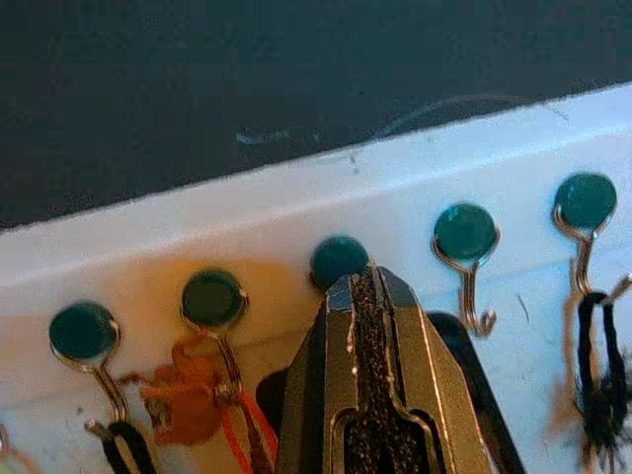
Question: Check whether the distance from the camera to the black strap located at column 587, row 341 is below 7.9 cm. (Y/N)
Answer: N

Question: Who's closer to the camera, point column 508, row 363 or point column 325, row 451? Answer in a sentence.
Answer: Between point column 508, row 363 and point column 325, row 451, the one closer to the camera is point column 325, row 451.

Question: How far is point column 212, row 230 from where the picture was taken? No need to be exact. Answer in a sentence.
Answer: Looking through the camera, point column 212, row 230 is about 12 cm away.

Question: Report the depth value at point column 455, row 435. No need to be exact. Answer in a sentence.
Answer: The z-distance from the camera to point column 455, row 435 is 6 cm.

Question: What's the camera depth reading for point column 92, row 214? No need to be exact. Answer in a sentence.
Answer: Relative to the camera, point column 92, row 214 sits at a depth of 12 cm.

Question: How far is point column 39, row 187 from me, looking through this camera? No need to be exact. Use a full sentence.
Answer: The distance from the camera to point column 39, row 187 comes out to 12 cm.

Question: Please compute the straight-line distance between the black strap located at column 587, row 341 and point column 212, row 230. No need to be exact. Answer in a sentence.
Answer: The distance separating the black strap located at column 587, row 341 and point column 212, row 230 is roughly 13 cm.

